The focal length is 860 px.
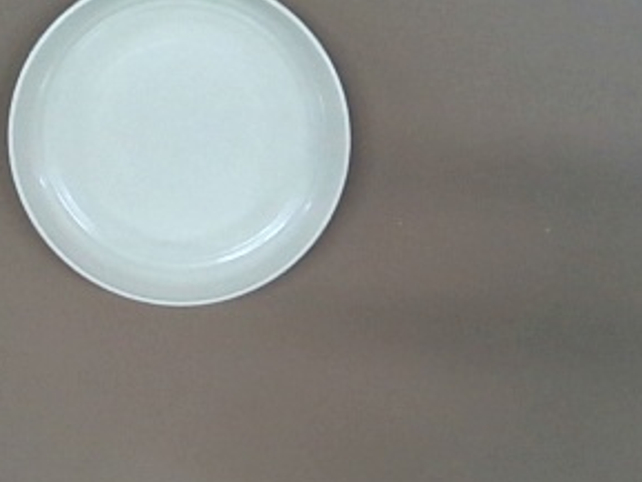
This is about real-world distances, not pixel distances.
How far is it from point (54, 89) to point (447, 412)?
0.335 metres

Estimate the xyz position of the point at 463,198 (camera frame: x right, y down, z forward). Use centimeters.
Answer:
(8.7, -2.6, 55.1)

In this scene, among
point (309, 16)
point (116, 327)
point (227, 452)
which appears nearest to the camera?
point (309, 16)

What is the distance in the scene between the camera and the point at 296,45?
490 mm

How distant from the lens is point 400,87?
52.3cm

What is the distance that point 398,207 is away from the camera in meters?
0.548

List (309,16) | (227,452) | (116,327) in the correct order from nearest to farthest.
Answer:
(309,16) → (116,327) → (227,452)

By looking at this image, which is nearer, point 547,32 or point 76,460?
point 547,32

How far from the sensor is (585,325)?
0.589m

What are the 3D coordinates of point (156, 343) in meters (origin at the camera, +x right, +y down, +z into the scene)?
(-0.109, 0.068, 0.561)

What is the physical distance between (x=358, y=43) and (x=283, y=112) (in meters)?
0.059

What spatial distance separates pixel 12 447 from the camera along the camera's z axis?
0.575 metres

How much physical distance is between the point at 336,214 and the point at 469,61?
0.121m

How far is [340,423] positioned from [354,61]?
245 millimetres

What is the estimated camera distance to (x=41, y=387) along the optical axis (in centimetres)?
56.2

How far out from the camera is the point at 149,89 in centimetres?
50.2

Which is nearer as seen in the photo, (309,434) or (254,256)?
(254,256)

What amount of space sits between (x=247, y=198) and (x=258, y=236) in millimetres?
25

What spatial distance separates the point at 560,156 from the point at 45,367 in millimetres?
356

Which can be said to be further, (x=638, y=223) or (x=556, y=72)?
(x=638, y=223)

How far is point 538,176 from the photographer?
551mm

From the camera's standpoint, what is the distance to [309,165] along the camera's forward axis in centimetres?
52.1

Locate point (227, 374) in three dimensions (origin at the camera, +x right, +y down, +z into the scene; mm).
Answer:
(-63, 89, 574)
